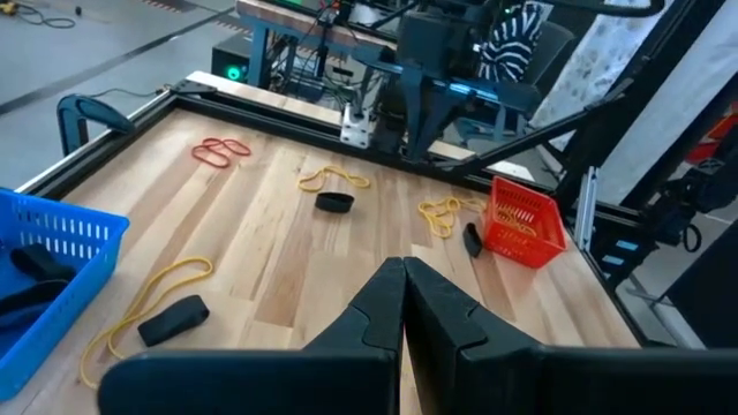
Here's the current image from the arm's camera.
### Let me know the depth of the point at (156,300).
341mm

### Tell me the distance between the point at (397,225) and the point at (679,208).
595mm

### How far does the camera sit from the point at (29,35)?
2564mm

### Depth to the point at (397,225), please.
546mm

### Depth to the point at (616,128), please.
623mm

